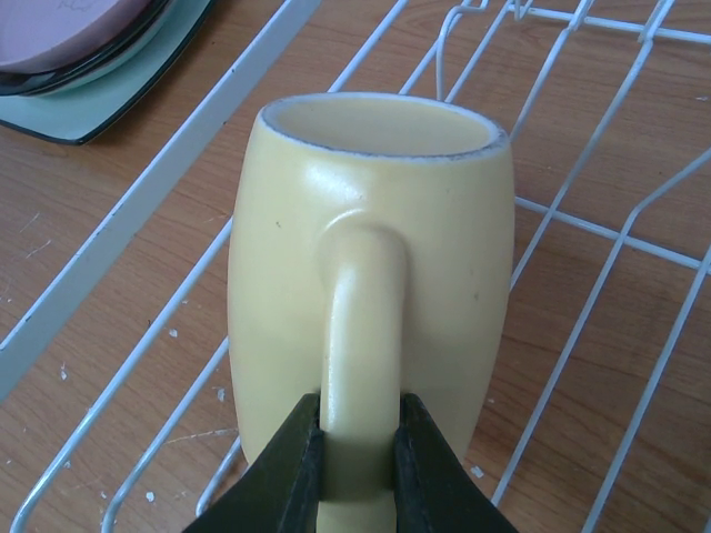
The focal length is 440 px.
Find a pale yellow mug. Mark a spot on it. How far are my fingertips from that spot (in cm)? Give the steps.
Where the fingertips would meet: pixel (361, 412), depth ≈ 9.6 cm
Pale yellow mug: pixel (371, 244), depth ≈ 7.9 cm
Ahead = object depth - fingertip depth = 7.9 - 9.6 = -1.7 cm
Right of the fingertips ≈ 0.2 cm
Down from the fingertips ≈ -3.6 cm
Straight-line distance = sqrt(ahead^2 + right^2 + down^2) = sqrt((-1.7)^2 + 0.2^2 + (-3.6)^2) = 4.0 cm
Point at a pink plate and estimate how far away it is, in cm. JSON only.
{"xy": [46, 33], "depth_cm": 35.3}
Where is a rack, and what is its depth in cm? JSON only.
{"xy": [648, 33], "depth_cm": 23.4}
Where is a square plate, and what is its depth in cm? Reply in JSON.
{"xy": [70, 117], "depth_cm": 32.0}
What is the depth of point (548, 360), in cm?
18.1
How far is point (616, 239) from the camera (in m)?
0.19
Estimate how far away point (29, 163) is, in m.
0.34
